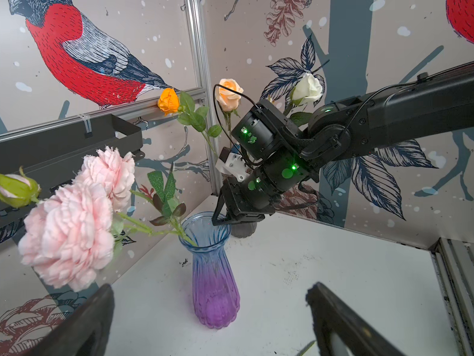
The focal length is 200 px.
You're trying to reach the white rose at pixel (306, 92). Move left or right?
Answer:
right
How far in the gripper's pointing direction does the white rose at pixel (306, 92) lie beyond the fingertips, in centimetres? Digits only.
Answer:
36.7
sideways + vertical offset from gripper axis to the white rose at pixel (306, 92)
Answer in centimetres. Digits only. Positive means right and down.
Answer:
[19.7, -4.6]
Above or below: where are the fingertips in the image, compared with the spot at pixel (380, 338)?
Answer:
above
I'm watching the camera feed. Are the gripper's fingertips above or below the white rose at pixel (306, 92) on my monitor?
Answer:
below
